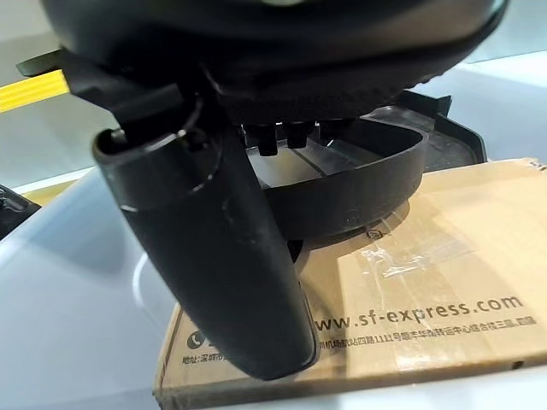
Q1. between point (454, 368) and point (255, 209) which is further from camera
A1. point (454, 368)

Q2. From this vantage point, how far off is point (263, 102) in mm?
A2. 62

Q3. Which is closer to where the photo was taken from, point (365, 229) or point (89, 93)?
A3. point (89, 93)

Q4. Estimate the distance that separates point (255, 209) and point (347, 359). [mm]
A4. 81

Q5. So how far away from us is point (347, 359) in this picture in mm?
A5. 105

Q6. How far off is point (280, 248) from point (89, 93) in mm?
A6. 55

